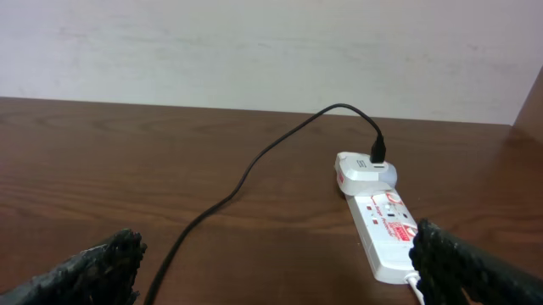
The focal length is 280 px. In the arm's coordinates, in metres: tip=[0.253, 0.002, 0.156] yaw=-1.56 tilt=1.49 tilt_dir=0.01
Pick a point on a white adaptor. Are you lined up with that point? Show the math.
White adaptor: at (385, 223)
Going straight down, the gripper lands: below the picture
Offset right in the picture ≈ 0.134 m
Offset up in the picture ≈ 0.163 m
Picture right, in the arm's axes = (cos(yaw), sin(yaw)) = (cos(-1.56), sin(-1.56)) = (0.011, -1.000)
Picture up, in the arm's axes = (-sin(yaw), cos(yaw)) = (1.000, 0.011)
Move = offset right × picture right + offset up × picture up = 0.134 × (0.011, -1.000) + 0.163 × (1.000, 0.011) = (0.164, -0.132) m
New position = tip + move = (0.253, 0.002) + (0.164, -0.132) = (0.417, -0.130) m
Distance to move = √(0.164² + (-0.132)²) = 0.211 m
Lined up (within 0.02 m)? 0.211 ≥ 0.02, so no
